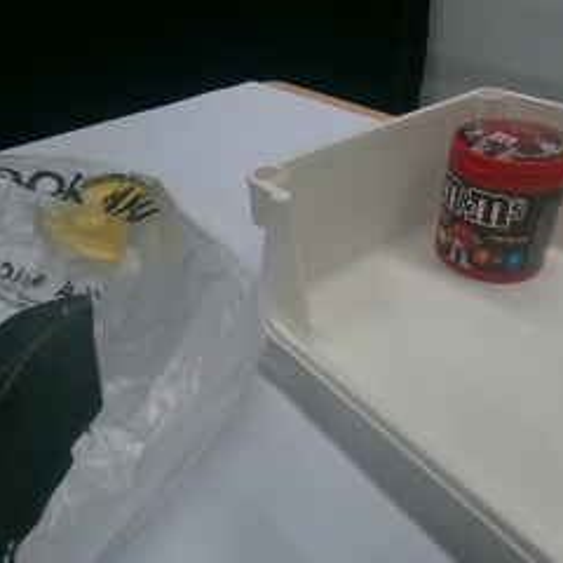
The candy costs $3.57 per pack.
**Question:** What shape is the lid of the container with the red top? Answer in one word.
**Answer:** Round

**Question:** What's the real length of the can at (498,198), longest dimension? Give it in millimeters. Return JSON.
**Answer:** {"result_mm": 88}

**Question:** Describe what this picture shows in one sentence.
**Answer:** A red and brown M&M's container sits in a white tray on a white surface, with a crumpled plastic bag to the left and a dark gripper part at the edge.

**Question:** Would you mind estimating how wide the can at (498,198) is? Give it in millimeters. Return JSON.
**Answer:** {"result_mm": 60}

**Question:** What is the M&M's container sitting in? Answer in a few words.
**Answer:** A white tray

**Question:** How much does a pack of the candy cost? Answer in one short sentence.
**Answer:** A pack of the candy costs $3.57.

